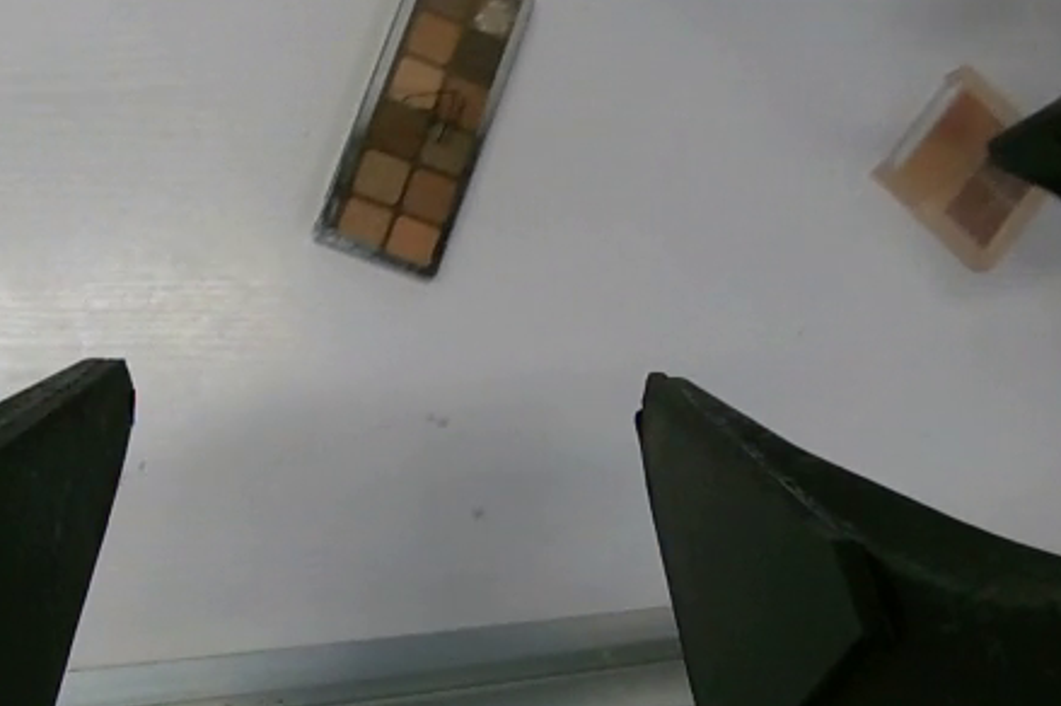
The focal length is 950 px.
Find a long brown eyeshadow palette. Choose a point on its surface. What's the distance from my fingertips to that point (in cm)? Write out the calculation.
Where the fingertips would meet: pixel (379, 388), depth ≈ 14.9 cm
Long brown eyeshadow palette: pixel (453, 44), depth ≈ 39.1 cm
Forward = object depth − fingertip depth = 39.1 − 14.9 = 24.2 cm
Right of the fingertips ≈ 2.0 cm
Down from the fingertips ≈ -11.4 cm
Straight-line distance = √(forward² + right² + down²) = √(24.2² + 2.0² + (-11.4)²) = 26.8 cm
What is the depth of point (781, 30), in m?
0.42
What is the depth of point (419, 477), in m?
0.38
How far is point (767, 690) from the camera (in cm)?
9.6
